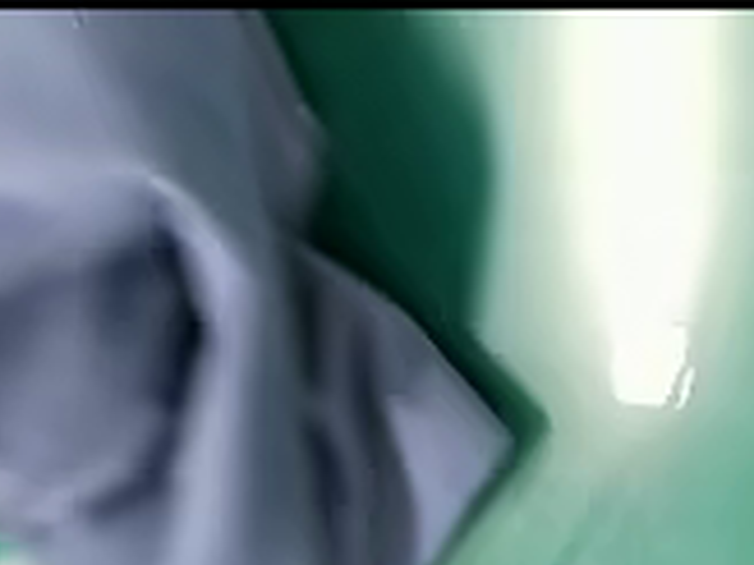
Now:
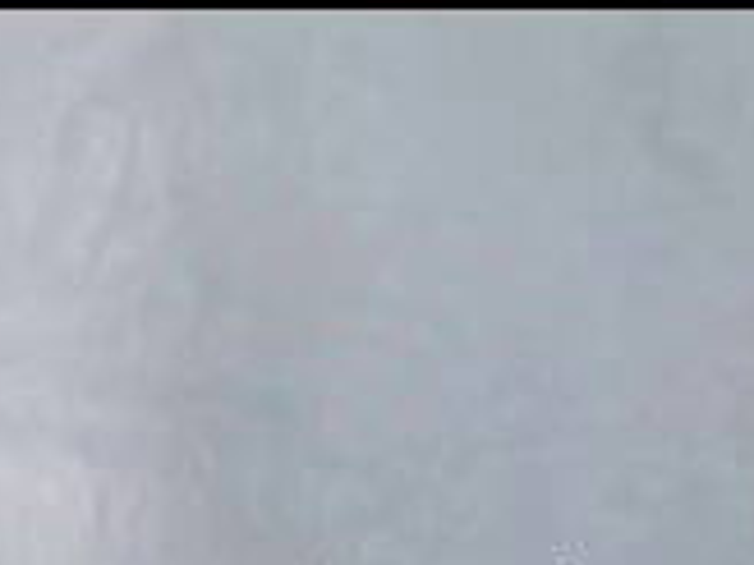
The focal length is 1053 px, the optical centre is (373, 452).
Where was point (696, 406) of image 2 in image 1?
out of view
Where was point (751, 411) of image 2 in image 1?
out of view
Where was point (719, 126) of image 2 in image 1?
out of view
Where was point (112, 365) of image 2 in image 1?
out of view
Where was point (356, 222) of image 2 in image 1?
out of view
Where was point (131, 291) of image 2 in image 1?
out of view
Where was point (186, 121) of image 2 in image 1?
out of view
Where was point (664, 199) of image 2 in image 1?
out of view
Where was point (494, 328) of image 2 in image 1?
out of view
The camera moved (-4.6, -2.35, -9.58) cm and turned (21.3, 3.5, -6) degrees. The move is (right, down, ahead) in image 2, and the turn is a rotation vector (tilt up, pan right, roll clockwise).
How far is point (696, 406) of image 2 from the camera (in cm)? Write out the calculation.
Same point in image 1: out of view, so can't triangulate
Estimated depth: about 29.7 cm
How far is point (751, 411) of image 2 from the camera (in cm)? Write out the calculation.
Same point in image 1: out of view, so can't triangulate
Estimated depth: about 28.9 cm
